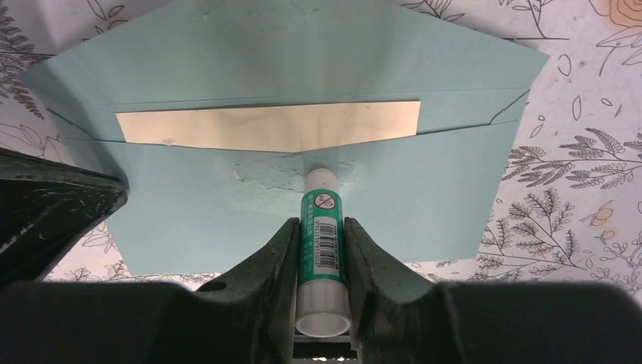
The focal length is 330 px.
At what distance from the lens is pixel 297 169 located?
16.9 cm

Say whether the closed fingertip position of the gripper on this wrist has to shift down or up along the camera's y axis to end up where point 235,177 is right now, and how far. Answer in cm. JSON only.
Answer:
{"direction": "up", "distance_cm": 2.3}

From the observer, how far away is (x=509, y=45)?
139 mm

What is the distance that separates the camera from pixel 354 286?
0.324 ft

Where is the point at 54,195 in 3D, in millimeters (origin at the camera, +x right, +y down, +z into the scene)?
(-108, 4, 129)

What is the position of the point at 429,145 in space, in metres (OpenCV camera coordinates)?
(0.053, -0.020, 0.164)

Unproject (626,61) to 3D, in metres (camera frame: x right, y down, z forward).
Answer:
(0.135, -0.055, 0.145)

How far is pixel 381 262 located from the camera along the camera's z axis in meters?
0.092

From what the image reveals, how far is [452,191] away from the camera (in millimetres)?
180

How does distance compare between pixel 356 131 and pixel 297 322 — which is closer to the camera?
pixel 297 322

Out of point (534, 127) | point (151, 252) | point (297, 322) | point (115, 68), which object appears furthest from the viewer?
point (151, 252)

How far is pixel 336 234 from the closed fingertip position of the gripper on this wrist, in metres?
0.016

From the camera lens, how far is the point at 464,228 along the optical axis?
7.71 inches

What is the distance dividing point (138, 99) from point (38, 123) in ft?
0.167

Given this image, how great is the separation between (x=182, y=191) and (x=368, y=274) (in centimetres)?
12.7

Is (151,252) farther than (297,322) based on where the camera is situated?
Yes

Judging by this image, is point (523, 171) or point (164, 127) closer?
point (164, 127)

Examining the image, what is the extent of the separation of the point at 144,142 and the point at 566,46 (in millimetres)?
196

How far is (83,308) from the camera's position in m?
0.032

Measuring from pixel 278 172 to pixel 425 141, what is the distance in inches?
2.98

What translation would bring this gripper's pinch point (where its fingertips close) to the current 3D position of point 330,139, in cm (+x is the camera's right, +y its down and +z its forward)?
(0.4, -4.1, 1.0)

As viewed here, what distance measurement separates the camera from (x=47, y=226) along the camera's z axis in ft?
0.429

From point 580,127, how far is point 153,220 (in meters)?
0.231

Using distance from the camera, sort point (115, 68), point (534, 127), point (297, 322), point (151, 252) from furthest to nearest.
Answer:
point (151, 252), point (534, 127), point (115, 68), point (297, 322)

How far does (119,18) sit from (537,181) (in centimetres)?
21.4

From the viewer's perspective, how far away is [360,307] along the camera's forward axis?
3.33 inches

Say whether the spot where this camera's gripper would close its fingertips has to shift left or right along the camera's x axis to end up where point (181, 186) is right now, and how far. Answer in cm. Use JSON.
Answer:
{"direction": "left", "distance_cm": 7.4}
